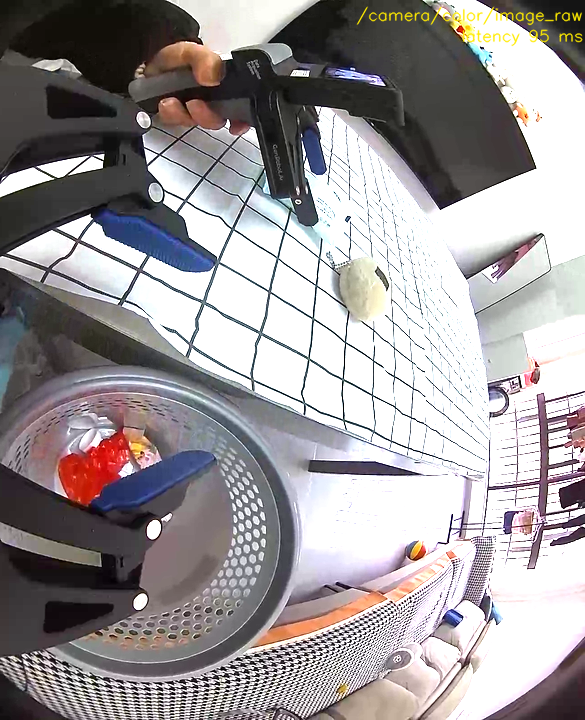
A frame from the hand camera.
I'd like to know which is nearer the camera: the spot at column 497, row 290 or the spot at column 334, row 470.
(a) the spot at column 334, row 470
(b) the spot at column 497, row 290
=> a
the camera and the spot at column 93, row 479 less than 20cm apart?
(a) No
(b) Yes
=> a
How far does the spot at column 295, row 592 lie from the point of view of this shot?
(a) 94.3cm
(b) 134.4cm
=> a
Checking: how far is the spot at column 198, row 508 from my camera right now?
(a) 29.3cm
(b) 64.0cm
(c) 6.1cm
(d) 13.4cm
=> a
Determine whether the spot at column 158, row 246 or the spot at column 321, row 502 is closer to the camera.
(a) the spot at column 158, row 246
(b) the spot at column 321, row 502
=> a
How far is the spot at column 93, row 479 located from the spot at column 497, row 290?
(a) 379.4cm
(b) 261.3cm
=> b
